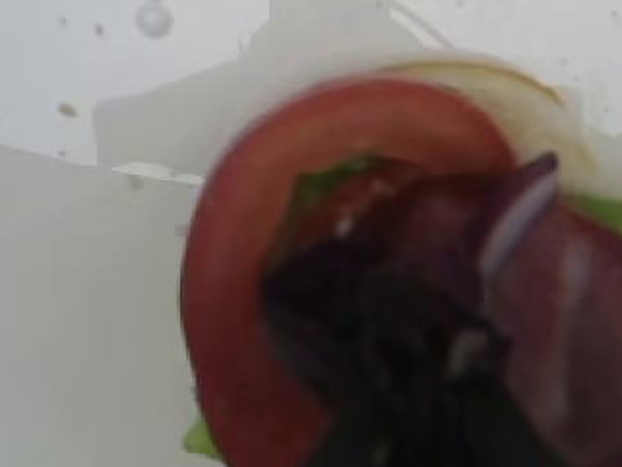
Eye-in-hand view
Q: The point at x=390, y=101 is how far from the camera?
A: 148 mm
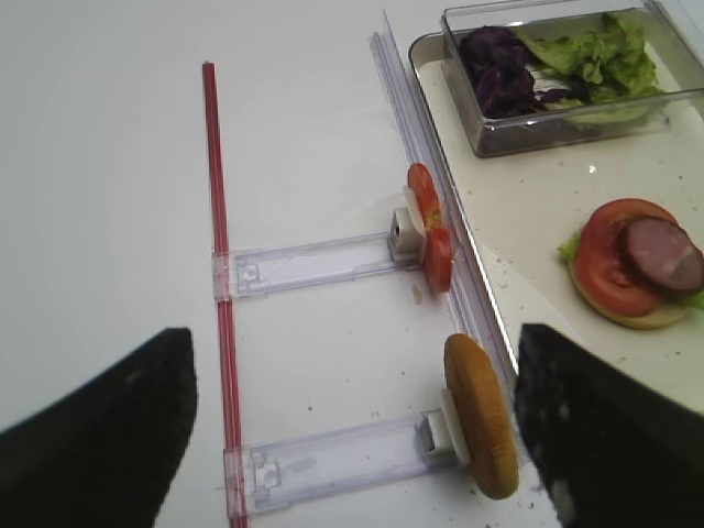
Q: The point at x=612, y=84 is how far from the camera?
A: 475 mm
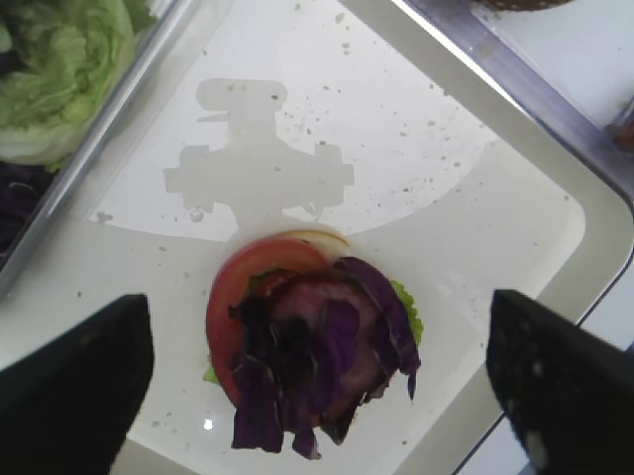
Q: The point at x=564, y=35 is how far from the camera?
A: 232 mm
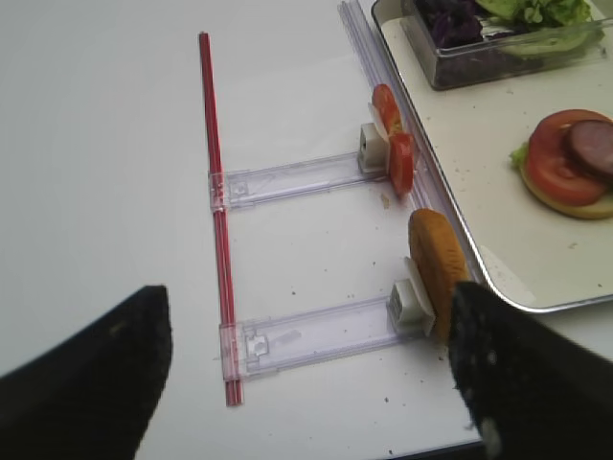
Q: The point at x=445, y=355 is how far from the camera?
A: 319 mm
